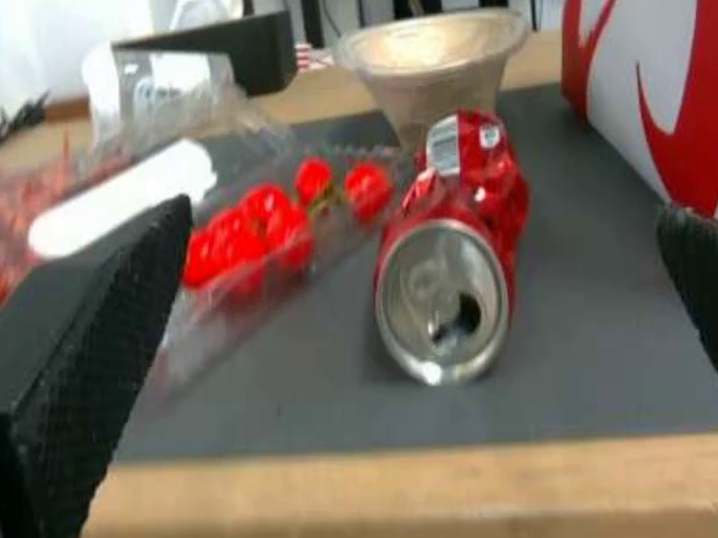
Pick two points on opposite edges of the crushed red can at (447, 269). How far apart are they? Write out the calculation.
Actual span ≈ 13.4 cm
Opposite edges: (429, 383), (472, 111)
Apparent span = √((472 - 429)² + (383 - 111)²) = 275 px
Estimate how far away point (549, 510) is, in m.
0.182
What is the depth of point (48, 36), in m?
0.836
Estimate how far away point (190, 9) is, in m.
0.774
